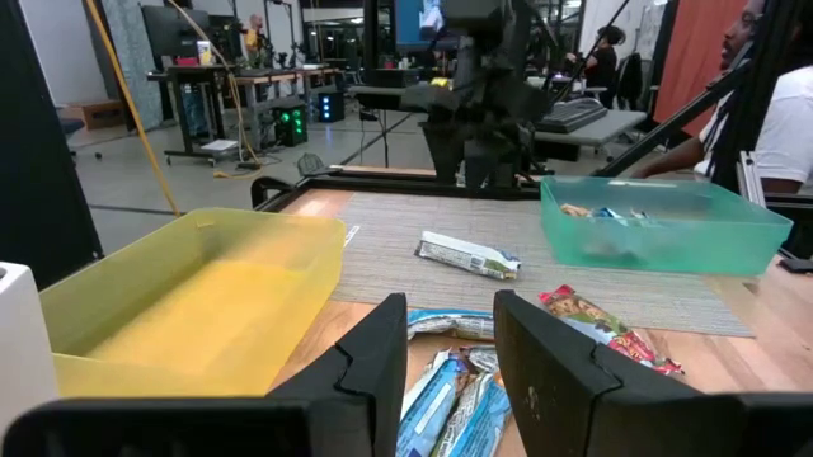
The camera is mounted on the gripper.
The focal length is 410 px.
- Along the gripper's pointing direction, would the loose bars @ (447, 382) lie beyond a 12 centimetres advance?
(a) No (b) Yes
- b
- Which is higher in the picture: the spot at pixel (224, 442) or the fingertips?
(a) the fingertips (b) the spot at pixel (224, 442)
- a
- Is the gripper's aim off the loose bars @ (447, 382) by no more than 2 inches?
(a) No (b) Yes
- a
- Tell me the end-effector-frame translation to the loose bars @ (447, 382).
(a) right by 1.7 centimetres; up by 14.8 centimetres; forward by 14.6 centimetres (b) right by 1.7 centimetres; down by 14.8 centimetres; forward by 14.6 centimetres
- b
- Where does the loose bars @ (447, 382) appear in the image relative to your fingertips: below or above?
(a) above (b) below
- b
